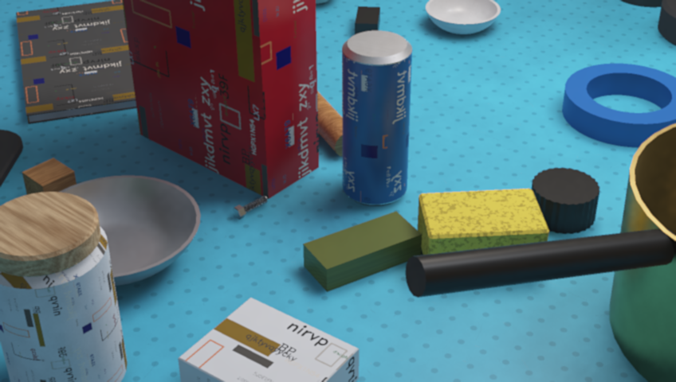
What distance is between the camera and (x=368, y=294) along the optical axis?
744mm

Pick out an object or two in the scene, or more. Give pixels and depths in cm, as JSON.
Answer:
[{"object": "cap", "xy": [566, 199], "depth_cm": 79.2}]

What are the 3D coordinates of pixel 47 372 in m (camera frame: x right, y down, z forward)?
(-0.175, 0.109, 0.624)

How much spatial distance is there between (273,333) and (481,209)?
190mm

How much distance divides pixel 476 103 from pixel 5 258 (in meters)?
0.519

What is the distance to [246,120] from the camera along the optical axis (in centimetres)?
81.6

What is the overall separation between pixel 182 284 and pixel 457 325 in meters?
0.201

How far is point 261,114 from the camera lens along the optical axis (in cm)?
80.1

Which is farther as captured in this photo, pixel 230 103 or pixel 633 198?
pixel 230 103

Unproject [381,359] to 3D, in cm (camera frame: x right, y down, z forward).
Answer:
(2.9, 11.2, 68.8)

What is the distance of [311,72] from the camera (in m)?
0.825

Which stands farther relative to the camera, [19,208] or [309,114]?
[309,114]

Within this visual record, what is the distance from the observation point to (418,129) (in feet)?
3.068

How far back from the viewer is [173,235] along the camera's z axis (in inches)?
31.08

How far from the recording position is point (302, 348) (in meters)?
0.658

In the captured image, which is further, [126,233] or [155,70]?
[155,70]

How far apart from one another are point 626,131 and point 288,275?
1.110 ft

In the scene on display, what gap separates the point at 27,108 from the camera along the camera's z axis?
95.2cm
